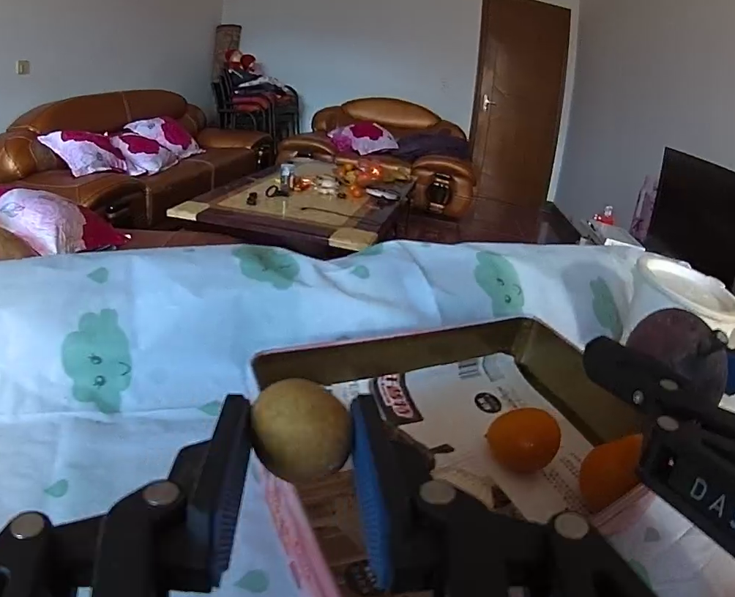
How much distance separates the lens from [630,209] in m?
2.648

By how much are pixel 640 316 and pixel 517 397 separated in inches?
4.34

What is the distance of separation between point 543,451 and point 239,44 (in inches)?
186.33

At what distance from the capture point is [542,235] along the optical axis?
3.592 metres

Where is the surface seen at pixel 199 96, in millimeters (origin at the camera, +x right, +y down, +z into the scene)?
(-1546, -1945, 3747)

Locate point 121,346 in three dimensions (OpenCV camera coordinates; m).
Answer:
(-0.139, 0.028, 0.227)

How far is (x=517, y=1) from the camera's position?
343.6cm

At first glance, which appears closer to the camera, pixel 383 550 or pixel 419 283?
pixel 383 550

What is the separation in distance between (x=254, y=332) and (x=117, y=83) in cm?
335.9

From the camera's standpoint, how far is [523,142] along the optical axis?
13.188 feet

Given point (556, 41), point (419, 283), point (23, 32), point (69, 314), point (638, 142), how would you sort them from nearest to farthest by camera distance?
point (69, 314)
point (419, 283)
point (23, 32)
point (638, 142)
point (556, 41)

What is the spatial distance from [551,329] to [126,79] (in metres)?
3.521

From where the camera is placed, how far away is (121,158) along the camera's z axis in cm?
204.3

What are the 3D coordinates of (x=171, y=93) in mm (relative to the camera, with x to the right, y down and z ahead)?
(-1499, -1640, 3033)

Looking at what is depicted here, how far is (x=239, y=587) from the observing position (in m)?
0.146

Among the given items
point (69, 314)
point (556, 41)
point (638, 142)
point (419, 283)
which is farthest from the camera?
point (556, 41)

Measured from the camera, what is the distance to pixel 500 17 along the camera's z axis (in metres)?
3.532

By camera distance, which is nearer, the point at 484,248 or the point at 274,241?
the point at 484,248

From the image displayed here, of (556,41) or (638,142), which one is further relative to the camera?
(556,41)

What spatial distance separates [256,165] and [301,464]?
3.422 m

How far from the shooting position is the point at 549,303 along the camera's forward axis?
341 mm

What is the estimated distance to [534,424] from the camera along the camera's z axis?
21.6cm

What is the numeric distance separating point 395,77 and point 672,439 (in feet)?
14.292
